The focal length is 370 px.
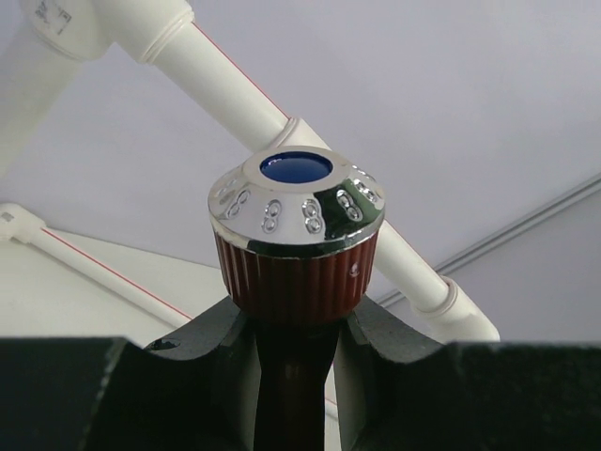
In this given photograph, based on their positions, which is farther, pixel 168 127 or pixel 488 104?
pixel 488 104

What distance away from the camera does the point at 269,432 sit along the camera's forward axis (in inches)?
4.02

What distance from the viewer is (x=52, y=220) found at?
18.85 inches

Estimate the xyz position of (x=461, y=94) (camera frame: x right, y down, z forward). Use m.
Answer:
(0.221, -0.190, 0.509)

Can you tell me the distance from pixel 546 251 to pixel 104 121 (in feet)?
3.14

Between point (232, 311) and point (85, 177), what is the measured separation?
42.8 centimetres

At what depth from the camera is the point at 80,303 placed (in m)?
0.46

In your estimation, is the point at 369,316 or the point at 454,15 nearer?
the point at 369,316

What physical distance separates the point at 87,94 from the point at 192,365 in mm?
396

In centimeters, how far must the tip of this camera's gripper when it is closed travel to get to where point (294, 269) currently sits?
7.4

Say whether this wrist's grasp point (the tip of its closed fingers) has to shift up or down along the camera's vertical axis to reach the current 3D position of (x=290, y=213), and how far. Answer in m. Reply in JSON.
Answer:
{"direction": "up", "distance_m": 0.021}

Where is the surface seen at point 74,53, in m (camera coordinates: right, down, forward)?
(-0.091, -0.071, 0.145)

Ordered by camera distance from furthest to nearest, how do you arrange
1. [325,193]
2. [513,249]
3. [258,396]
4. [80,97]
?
[513,249]
[80,97]
[258,396]
[325,193]

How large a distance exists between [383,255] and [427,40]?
338mm

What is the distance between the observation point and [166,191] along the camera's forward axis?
0.50 m

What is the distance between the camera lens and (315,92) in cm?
43.2

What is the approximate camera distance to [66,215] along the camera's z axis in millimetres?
480

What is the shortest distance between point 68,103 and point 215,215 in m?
0.37

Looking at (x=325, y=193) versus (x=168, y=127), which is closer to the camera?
(x=325, y=193)

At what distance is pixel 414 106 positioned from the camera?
501 millimetres

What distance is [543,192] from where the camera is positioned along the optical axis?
0.85 m

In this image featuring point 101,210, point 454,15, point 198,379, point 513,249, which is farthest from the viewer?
point 513,249

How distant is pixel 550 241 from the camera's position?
0.88 metres

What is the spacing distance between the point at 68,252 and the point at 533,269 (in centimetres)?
96.7

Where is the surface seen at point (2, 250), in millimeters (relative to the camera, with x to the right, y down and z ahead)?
(-349, 22, 423)

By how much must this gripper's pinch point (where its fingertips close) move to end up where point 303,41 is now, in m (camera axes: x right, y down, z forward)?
(0.003, -0.211, 0.225)

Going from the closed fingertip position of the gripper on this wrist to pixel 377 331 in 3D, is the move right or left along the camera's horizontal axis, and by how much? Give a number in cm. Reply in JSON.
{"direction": "right", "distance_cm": 1.9}
